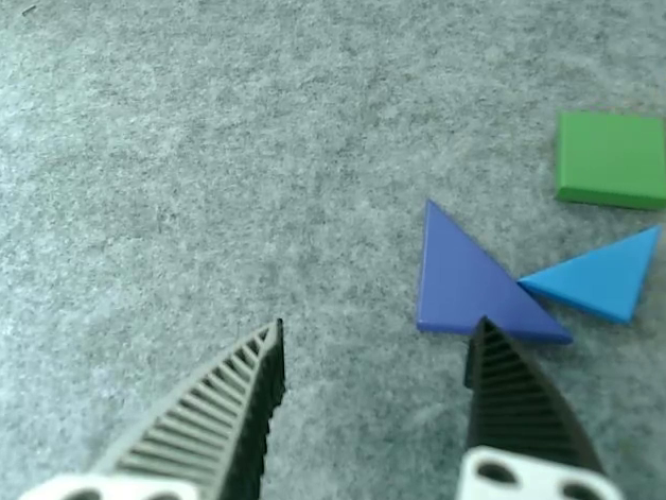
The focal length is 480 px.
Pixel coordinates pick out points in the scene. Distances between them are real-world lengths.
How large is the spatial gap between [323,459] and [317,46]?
15.3 centimetres

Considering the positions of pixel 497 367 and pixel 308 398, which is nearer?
pixel 497 367

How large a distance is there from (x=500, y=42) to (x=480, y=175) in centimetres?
5.4

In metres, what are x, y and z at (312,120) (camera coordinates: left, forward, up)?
(0.008, 0.182, 0.049)

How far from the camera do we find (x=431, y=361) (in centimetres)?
14.5

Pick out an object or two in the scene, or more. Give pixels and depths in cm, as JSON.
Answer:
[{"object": "green square", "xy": [614, 157], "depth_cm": 14.9}, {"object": "light blue triangle", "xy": [601, 276], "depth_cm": 13.6}, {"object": "dark blue triangle", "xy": [463, 283], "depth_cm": 14.0}]

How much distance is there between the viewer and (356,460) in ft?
0.462

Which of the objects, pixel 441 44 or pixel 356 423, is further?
pixel 441 44

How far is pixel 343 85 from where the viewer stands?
0.185m

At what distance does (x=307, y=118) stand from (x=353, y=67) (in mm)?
28

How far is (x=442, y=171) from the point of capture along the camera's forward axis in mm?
167

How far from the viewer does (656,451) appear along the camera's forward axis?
0.439 ft

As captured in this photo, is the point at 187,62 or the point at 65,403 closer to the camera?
the point at 65,403

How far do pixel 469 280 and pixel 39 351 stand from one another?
150 millimetres

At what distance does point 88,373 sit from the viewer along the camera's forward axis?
0.165 metres

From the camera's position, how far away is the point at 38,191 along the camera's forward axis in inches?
7.72

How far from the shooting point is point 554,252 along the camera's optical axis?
0.510 feet

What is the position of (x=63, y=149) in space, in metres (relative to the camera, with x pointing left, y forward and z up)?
(0.114, 0.202, 0.042)
